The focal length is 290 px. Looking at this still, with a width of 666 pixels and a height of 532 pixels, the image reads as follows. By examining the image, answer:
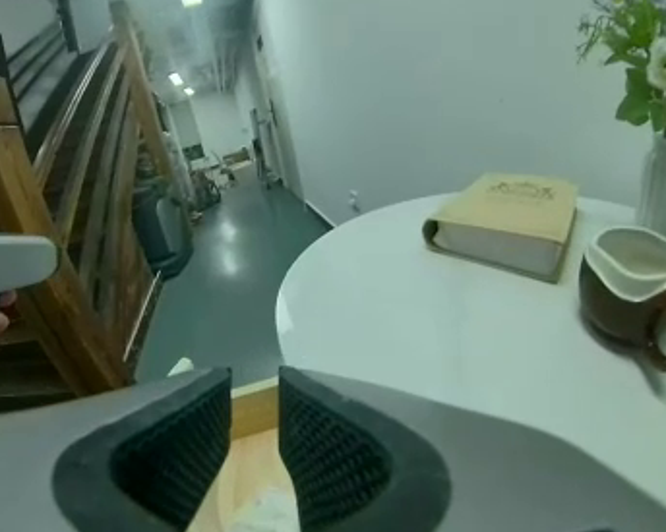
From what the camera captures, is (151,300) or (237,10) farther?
(237,10)

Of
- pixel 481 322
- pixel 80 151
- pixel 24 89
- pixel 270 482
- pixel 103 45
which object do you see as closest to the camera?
pixel 481 322

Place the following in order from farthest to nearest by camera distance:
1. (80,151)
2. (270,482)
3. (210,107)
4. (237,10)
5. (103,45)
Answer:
(210,107) → (237,10) → (103,45) → (80,151) → (270,482)

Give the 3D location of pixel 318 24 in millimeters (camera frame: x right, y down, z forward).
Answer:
(-7, -1241, 1238)

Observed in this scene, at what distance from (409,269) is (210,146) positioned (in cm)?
443.4

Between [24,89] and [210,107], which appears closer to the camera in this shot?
[24,89]

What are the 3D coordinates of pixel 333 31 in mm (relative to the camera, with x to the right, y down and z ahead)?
(62, -1081, 1140)

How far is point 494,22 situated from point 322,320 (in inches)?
27.97

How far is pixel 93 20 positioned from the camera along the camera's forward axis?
2.366 metres

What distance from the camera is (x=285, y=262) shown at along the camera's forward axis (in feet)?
6.540

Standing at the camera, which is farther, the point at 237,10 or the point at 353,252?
the point at 237,10

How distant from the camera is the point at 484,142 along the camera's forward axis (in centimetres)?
69.1

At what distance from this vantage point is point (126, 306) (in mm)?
1271

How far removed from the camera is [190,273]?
77.90 inches

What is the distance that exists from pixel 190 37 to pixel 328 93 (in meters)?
3.062

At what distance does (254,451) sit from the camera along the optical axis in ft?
1.302

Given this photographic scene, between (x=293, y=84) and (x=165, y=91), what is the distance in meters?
2.572

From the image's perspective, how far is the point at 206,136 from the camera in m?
3.839

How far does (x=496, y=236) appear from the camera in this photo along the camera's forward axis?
0.322 metres

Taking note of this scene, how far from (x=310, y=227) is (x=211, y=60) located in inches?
121.65

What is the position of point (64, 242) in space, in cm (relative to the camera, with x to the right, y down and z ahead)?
(-86.0, -5.4, 69.6)

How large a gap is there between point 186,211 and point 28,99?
2.254m

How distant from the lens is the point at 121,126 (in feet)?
5.037
